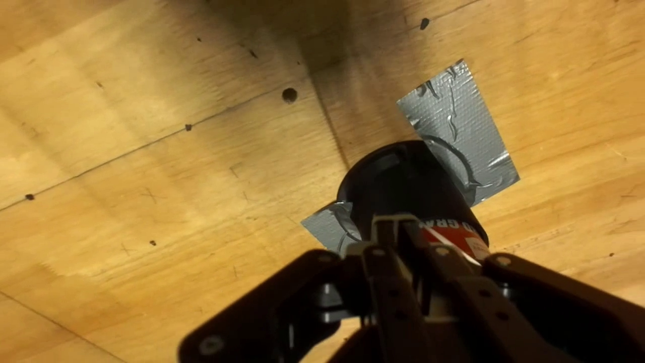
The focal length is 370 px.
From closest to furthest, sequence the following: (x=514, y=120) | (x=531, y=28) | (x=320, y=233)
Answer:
(x=531, y=28), (x=514, y=120), (x=320, y=233)

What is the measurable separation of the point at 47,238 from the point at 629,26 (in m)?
0.433

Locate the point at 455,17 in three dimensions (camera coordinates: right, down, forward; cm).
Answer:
(7.7, -9.7, 21.7)

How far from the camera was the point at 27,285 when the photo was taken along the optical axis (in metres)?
0.314

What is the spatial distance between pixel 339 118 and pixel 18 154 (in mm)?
209

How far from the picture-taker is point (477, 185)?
0.988 feet

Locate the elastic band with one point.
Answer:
(443, 238)

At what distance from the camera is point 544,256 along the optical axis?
37.7 centimetres

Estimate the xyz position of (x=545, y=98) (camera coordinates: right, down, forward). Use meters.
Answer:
(0.156, -0.060, 0.261)

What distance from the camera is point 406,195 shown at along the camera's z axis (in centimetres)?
23.9

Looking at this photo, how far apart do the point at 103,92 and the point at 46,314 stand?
0.808 ft

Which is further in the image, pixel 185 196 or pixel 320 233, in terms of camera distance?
pixel 320 233

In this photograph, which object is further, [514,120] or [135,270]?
[135,270]

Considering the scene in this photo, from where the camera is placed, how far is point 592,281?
1.360 ft

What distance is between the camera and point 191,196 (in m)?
0.277

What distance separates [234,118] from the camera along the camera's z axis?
241 mm

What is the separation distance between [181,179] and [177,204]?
25 mm

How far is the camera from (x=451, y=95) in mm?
248
